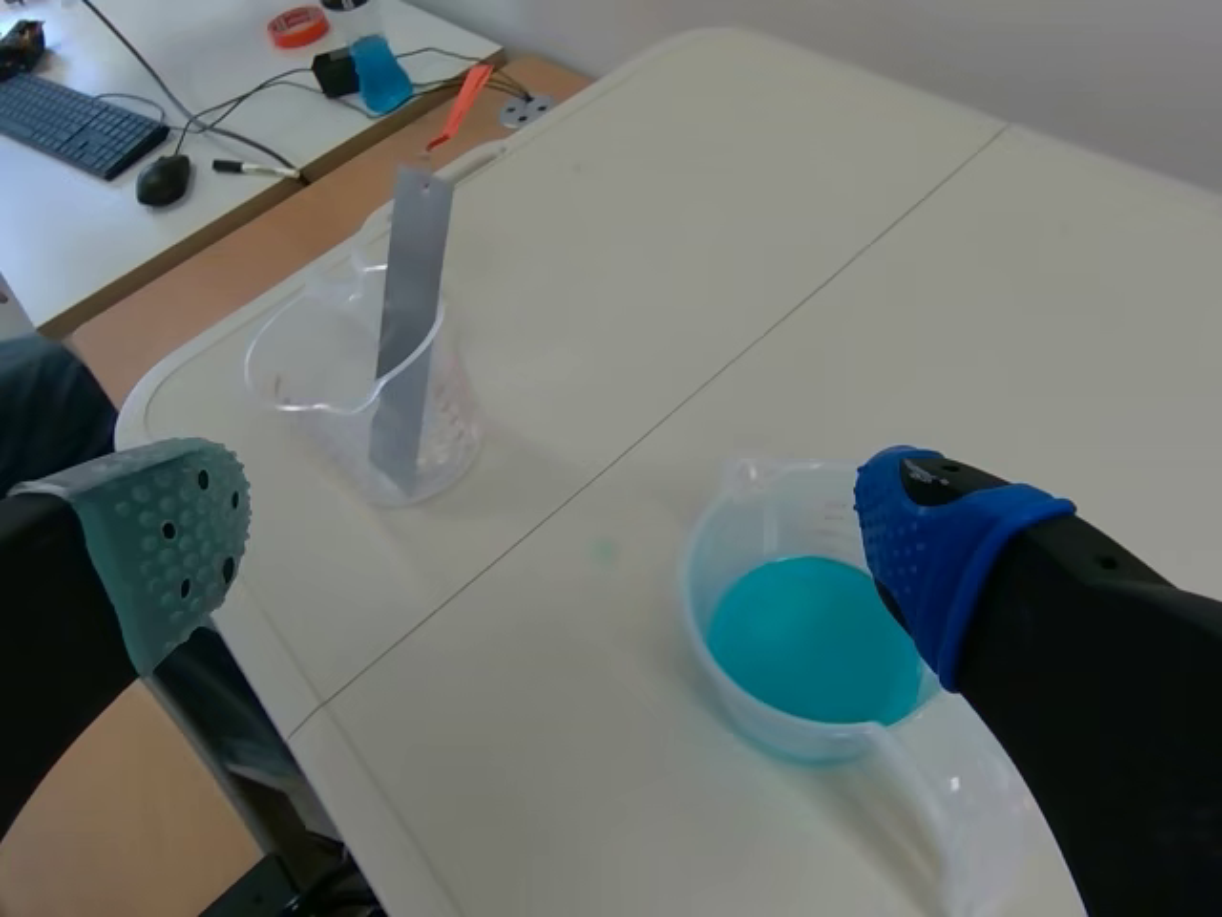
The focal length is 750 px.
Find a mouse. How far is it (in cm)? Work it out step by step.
Pixel: (163, 180)
Opposite edges: (138, 180), (188, 180)
Size in the image = 188 - 138 = 50 px
Real size ≈ 6.2 cm
Distance from the camera = focal length × real size / size in the image = 750 × 6.2 / 50 = 93.0 cm
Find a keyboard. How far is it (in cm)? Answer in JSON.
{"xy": [69, 125], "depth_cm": 108.8}
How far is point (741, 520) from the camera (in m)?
0.270
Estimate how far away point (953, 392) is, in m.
0.376
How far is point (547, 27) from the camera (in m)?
1.001
